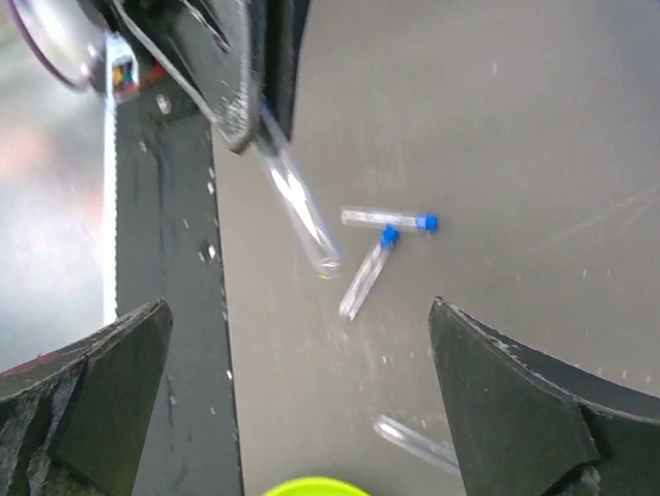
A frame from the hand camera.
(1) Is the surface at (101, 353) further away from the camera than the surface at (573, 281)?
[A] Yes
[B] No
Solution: B
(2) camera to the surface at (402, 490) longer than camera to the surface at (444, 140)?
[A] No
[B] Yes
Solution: A
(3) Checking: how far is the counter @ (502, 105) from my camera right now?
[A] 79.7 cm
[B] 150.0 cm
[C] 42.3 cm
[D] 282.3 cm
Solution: C
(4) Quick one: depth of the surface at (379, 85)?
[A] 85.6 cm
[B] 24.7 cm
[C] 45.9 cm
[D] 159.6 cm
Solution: C
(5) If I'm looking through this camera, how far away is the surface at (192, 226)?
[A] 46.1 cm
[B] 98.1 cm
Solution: A
